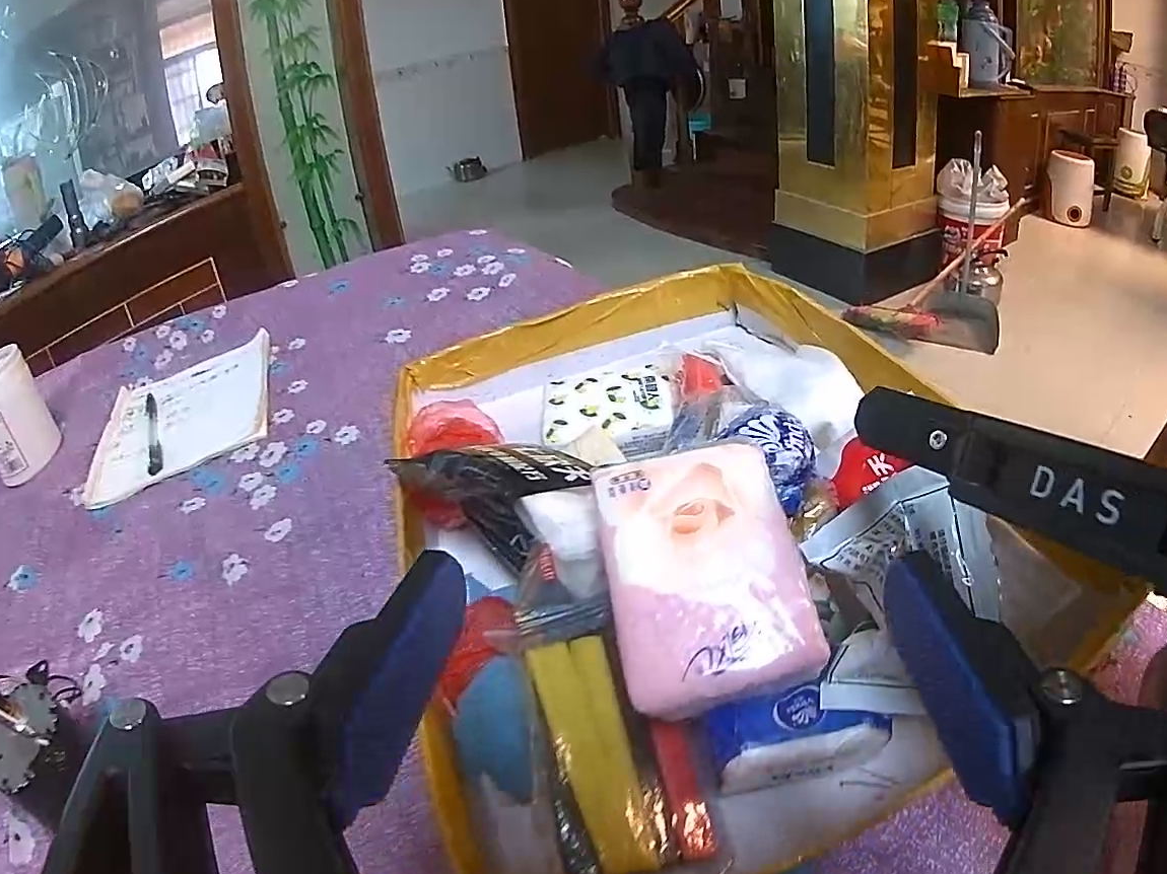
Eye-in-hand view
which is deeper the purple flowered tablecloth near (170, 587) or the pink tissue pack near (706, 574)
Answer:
The purple flowered tablecloth
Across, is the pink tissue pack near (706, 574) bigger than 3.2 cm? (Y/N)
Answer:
Y
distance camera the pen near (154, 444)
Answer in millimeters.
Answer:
359 mm
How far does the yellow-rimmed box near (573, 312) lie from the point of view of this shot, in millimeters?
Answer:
377 mm
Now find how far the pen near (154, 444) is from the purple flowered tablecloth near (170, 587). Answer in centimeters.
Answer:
18.1 cm
